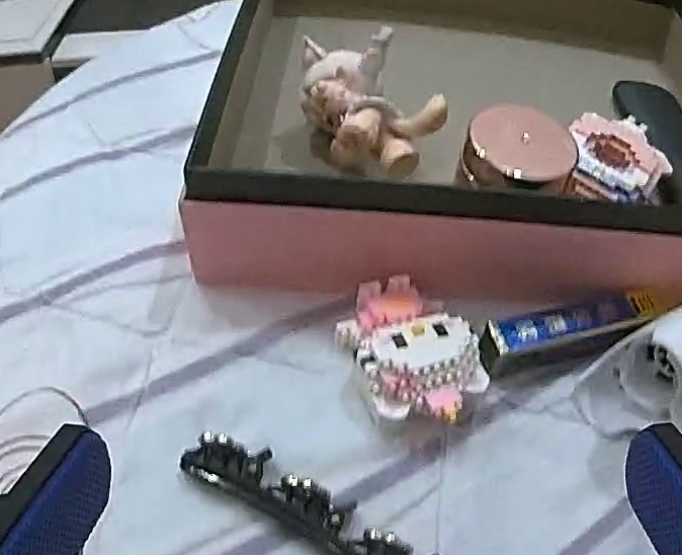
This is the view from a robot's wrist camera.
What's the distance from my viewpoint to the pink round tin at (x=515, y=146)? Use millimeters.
Roughly 229 mm
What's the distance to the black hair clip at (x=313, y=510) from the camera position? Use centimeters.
Roughly 18.6 cm
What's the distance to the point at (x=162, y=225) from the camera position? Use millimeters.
Roughly 265 mm
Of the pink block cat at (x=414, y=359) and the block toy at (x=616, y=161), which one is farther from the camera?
The block toy
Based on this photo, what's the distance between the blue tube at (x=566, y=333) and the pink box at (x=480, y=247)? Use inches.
Roughly 1.8 in
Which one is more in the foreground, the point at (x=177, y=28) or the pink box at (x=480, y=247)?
The pink box at (x=480, y=247)
